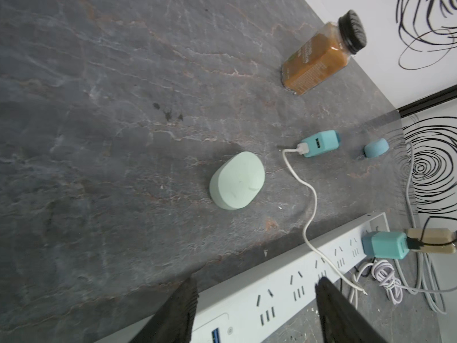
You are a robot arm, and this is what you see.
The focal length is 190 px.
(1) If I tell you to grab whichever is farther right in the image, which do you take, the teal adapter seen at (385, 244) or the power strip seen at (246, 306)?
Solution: the teal adapter
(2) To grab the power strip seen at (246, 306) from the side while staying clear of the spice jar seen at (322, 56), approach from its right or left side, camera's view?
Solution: left
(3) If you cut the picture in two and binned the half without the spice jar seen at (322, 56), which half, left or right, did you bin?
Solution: left
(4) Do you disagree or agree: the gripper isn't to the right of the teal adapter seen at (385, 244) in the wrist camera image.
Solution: agree
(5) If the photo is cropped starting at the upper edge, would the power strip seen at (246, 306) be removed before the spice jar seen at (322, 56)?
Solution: no
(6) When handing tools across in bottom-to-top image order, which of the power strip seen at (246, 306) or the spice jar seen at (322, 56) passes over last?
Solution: the spice jar
